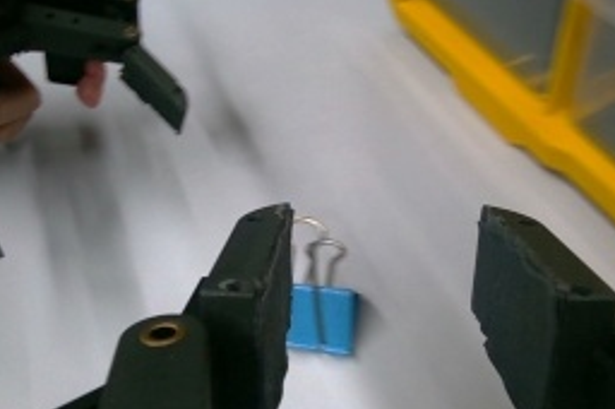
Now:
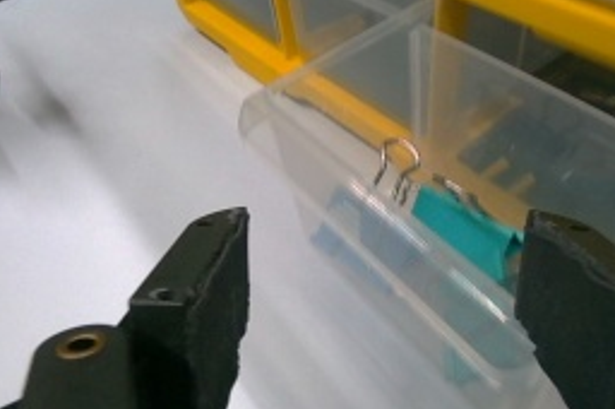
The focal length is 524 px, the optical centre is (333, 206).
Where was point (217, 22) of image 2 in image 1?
[442, 36]
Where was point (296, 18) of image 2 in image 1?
[586, 70]
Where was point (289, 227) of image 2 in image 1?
hidden
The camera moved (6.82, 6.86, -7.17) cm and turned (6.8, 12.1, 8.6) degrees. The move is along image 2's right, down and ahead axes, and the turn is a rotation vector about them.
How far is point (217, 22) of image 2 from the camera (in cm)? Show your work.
In image 1: (442, 36)
Lens distortion: small
With the camera's turn undone = (442, 36) rotated by (-6.8, -12.1, -8.6) degrees = (308, 99)
Shift in x = 308 − 217 = 91 px
Pixels from centre = 308 − 333 = -25 px
Depth = (focal length × move right − pixels from centre × move ahead) ÷ shift = (524 × 6.82 − (-25) × (-7.17)) ÷ 91 = (3573.68 − 179.25) ÷ 91 = 3394.43 ÷ 91 = 37.3 cm
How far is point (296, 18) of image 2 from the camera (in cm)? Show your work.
In image 1: (586, 70)
Lens distortion: small
With the camera's turn undone = (586, 70) rotated by (-6.8, -12.1, -8.6) degrees = (440, 117)
Shift in x = 440 − 296 = 144 px
Pixels from centre = 440 − 333 = 107 px
Depth = (focal length × move right − pixels from centre × move ahead) ÷ shift = (524 × 6.82 − 107 × (-7.17)) ÷ 144 = (3573.68 − (-767.19)) ÷ 144 = 4340.87 ÷ 144 = 30.1 cm
